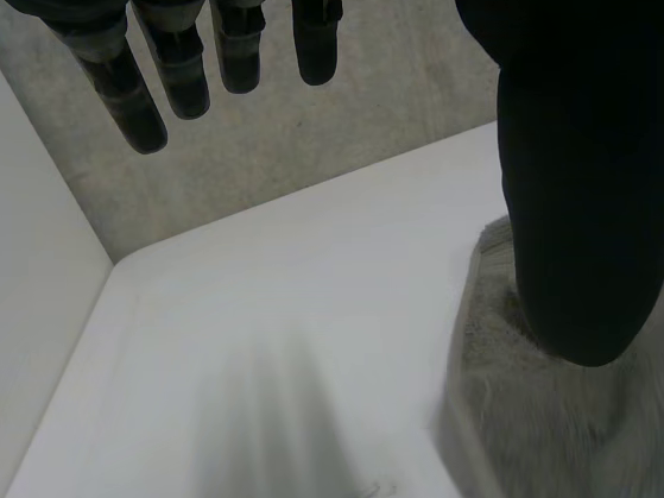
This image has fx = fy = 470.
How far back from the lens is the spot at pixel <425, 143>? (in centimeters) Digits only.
79.0
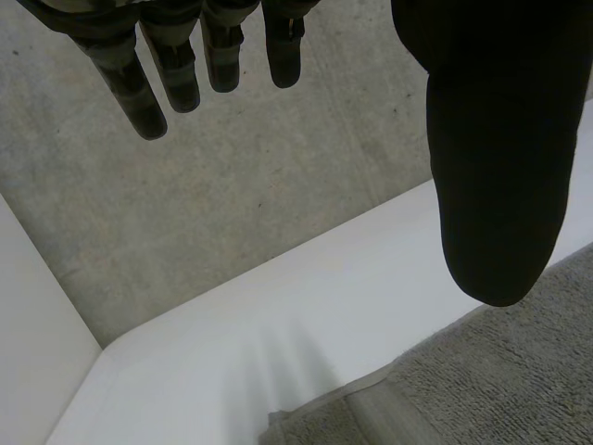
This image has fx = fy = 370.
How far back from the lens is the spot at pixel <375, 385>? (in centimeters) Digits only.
28.3
